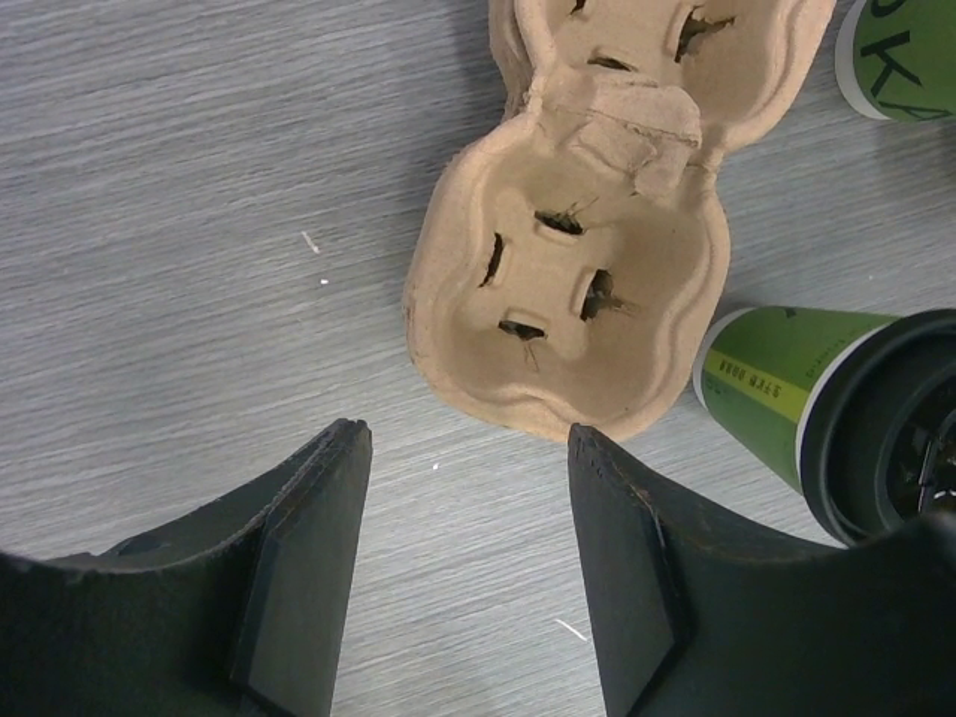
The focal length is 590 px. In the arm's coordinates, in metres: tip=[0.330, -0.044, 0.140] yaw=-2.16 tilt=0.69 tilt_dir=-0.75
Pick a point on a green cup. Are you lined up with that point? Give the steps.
Green cup: pixel (838, 396)
Where the gripper would land, going straight down: (448, 388)
Gap right in the image ≈ 0.127 m
Gap up in the image ≈ -0.001 m
Image right, in the arm's axes = (cos(yaw), sin(yaw)) = (cos(-2.16), sin(-2.16)) = (-0.556, -0.831)
Image up, in the arm's axes = (-sin(yaw), cos(yaw)) = (0.831, -0.556)
Move = gap right × image right + gap up × image up = 0.127 × (-0.556, -0.831) + (-0.001) × (0.831, -0.556) = (-0.071, -0.105) m
Target = tip + move = (0.330, -0.044) + (-0.071, -0.105) = (0.259, -0.149) m
Distance to move = √((-0.071)² + (-0.105)²) = 0.127 m
Lined up (within 0.02 m)? 0.127 ≥ 0.02, so no
